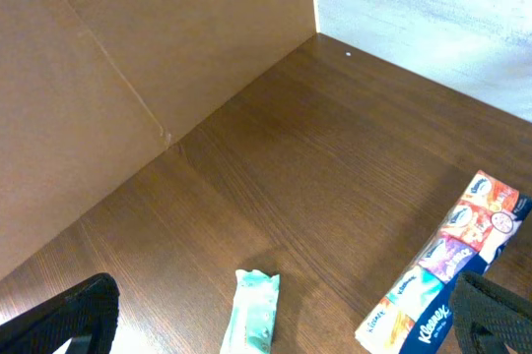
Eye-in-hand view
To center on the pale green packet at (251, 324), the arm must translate left.
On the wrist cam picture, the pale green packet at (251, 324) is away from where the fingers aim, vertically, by 253 mm down.
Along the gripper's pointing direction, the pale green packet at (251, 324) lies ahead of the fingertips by 194 mm.
